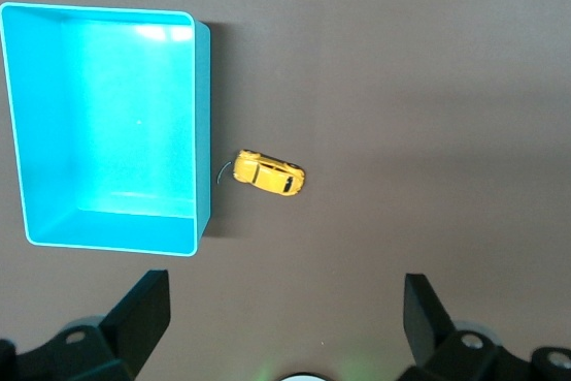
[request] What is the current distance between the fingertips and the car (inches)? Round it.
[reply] ~17 in.
